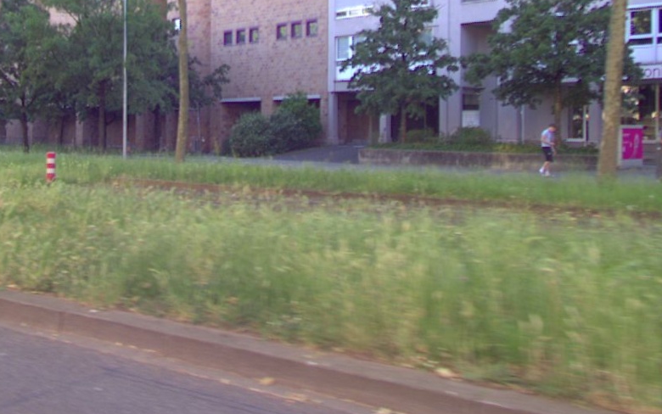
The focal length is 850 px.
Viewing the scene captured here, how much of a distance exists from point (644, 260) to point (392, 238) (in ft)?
6.28

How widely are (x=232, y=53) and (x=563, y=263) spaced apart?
47358 millimetres

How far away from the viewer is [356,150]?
1784 inches

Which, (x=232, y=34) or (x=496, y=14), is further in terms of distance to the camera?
(x=232, y=34)

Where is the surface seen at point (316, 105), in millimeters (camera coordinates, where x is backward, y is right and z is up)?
(-53183, -942, 6143)

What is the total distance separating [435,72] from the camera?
3821 cm

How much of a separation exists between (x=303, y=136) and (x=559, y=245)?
39.0 meters

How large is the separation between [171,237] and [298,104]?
3927 cm

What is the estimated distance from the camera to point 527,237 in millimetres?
7543

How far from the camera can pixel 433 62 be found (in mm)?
43087

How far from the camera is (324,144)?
157ft

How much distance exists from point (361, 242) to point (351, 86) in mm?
39963

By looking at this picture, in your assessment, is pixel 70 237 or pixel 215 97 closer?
pixel 70 237

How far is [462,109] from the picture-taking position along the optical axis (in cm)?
4249

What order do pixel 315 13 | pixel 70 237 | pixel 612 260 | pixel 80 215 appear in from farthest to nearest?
pixel 315 13 > pixel 80 215 > pixel 70 237 > pixel 612 260

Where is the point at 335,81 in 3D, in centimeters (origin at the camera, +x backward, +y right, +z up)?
(-4748, 19, 681)

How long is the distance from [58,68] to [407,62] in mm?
17017

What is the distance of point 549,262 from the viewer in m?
7.08

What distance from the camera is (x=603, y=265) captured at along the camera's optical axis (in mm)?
6545

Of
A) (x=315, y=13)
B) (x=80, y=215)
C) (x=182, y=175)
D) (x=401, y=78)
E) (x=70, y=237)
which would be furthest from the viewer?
(x=315, y=13)

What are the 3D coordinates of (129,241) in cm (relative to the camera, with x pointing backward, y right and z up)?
(-792, -190, -33)

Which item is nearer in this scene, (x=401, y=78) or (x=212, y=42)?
(x=401, y=78)

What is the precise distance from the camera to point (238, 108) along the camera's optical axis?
5493 centimetres
